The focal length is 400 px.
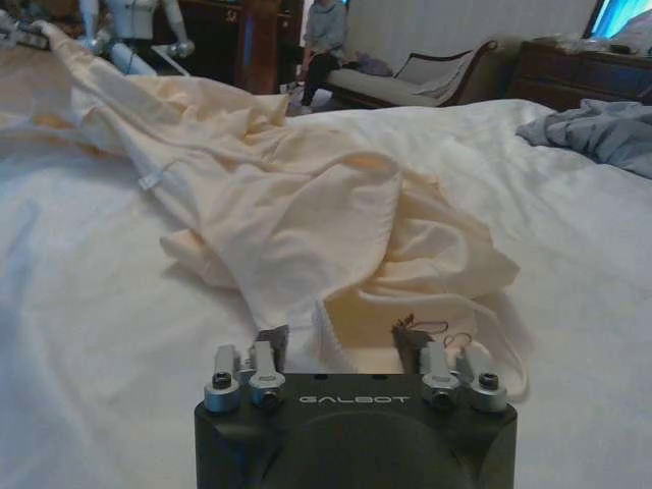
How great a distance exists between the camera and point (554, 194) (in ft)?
2.06

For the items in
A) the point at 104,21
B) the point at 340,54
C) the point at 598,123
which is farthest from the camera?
the point at 340,54

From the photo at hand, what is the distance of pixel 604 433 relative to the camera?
25.4cm

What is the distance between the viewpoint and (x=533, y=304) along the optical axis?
14.22 inches

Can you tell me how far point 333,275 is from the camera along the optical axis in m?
0.27

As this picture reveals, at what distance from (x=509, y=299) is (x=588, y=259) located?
0.17 meters

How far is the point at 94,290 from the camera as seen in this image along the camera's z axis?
300mm

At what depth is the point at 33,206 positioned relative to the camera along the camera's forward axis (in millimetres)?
382

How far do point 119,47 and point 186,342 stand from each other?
98.44 inches

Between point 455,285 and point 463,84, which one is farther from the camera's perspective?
point 463,84

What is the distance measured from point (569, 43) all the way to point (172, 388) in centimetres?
324.5

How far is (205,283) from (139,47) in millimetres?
2460

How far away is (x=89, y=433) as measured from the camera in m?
0.21

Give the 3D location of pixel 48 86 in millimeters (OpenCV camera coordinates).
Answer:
(-318, -189, 462)

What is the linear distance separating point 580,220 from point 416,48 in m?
3.83

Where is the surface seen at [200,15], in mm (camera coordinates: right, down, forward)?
(-880, -1701, 2896)

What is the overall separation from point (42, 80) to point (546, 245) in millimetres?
632

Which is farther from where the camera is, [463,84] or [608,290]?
[463,84]

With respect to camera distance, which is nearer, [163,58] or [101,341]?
[101,341]

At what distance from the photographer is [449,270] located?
28.6 centimetres

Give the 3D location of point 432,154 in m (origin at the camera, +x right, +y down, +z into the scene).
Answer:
(0.200, -0.167, 0.711)

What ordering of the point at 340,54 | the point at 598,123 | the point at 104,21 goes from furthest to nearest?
the point at 340,54
the point at 104,21
the point at 598,123

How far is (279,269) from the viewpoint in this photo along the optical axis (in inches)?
11.03
